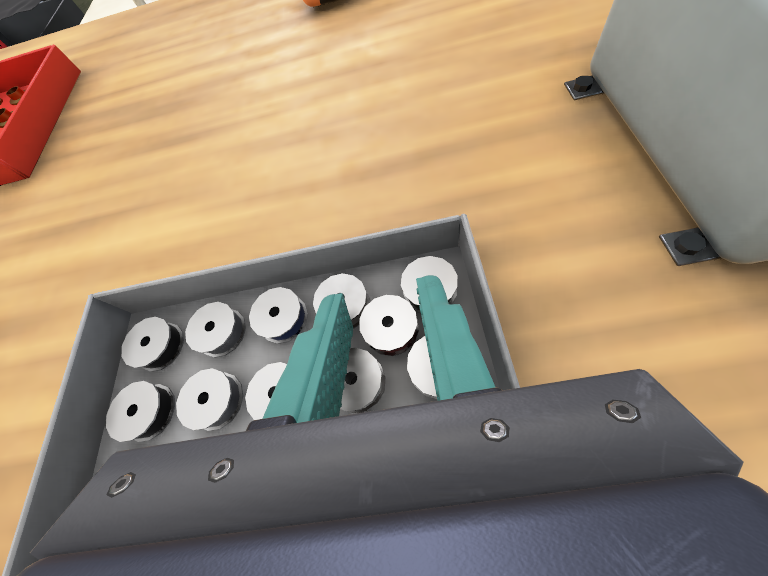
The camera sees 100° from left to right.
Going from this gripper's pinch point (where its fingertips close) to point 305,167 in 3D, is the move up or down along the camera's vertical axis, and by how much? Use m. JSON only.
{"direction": "up", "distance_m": 0.093}

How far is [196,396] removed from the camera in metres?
0.155

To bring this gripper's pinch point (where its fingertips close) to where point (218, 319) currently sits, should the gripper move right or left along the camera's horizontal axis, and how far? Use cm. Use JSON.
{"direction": "left", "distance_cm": 8.7}

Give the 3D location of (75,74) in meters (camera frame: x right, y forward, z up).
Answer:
(-0.330, 0.347, 0.228)

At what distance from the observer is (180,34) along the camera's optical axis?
352 millimetres

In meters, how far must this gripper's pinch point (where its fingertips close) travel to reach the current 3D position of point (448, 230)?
0.050

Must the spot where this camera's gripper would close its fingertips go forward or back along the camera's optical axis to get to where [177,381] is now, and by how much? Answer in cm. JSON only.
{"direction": "forward", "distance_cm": 2.0}

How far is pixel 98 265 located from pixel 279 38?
10.21 inches

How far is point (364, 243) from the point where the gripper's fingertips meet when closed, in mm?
33

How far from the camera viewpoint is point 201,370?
0.160 metres

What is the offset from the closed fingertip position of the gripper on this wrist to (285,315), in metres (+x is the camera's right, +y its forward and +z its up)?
(-0.050, 0.013, -0.007)

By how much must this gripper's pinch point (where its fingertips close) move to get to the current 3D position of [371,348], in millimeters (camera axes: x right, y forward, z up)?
(-6, 9, -23)

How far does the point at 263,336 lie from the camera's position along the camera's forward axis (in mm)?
162

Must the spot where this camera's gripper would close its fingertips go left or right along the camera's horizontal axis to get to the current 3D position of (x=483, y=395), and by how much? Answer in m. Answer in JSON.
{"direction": "right", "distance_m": 0.019}

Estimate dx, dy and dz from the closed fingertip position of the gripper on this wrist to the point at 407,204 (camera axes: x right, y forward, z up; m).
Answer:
(0.015, 0.047, 0.059)

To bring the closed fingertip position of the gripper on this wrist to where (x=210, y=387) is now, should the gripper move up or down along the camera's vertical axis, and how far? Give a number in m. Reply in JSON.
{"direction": "down", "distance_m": 0.040}

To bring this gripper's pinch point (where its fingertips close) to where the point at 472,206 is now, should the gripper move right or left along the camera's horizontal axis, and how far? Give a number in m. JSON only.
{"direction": "right", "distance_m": 0.052}

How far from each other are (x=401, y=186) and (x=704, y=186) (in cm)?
14.8

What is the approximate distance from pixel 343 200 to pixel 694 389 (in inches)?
7.79

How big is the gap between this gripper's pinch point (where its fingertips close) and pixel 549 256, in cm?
9.1
